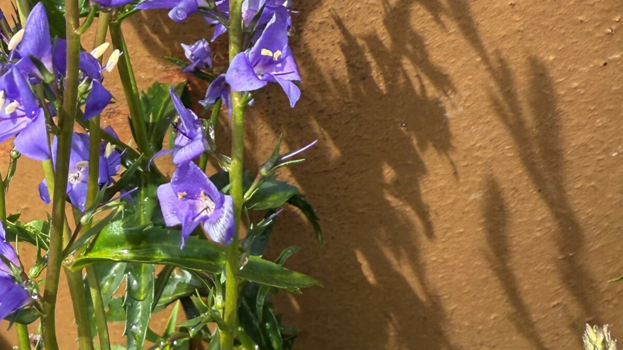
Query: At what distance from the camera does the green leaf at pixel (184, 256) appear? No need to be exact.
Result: 58 cm.
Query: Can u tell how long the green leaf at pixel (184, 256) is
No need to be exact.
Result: 10 cm.
